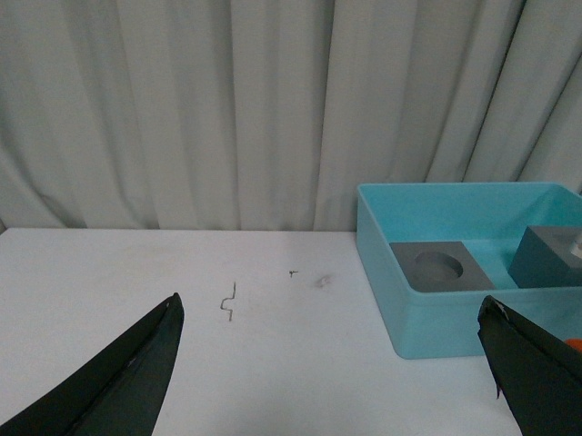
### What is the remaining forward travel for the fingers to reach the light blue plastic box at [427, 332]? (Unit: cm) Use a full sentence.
Ignoring sideways offset, the light blue plastic box at [427, 332] is ahead of the fingertips along the tool axis by 18.3 cm.

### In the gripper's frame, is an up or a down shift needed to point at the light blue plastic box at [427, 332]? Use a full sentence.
In the gripper's own frame, pointing straight at the light blue plastic box at [427, 332] requires the gripper to move down.

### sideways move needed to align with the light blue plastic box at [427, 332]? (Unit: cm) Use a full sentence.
The side offset from the fingertips to the light blue plastic box at [427, 332] works out to 13.0 cm right.

